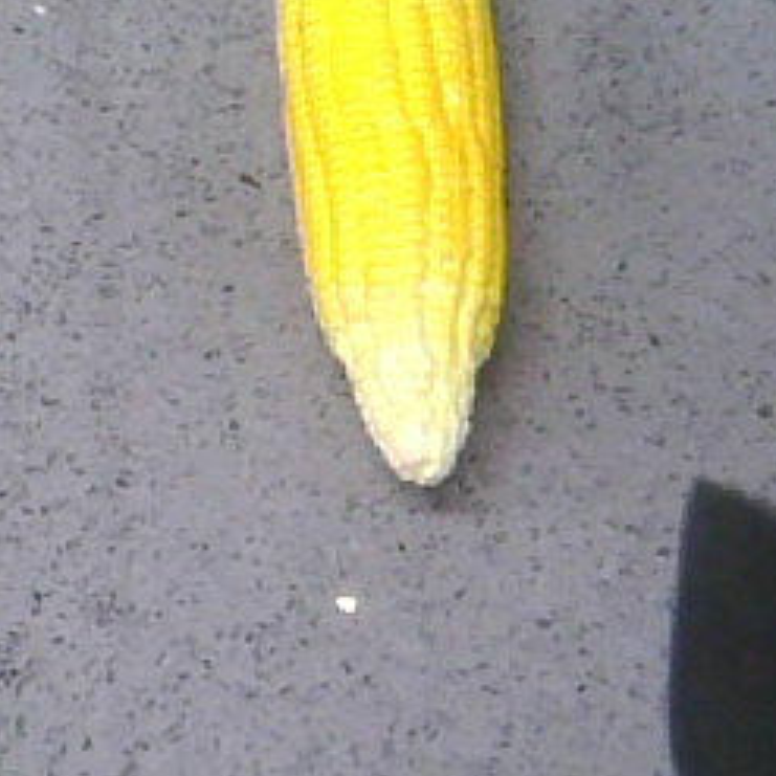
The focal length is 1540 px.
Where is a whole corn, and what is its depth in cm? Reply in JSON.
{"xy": [391, 120], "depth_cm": 32.6}
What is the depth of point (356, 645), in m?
0.296
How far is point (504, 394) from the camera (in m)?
0.333
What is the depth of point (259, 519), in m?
0.313
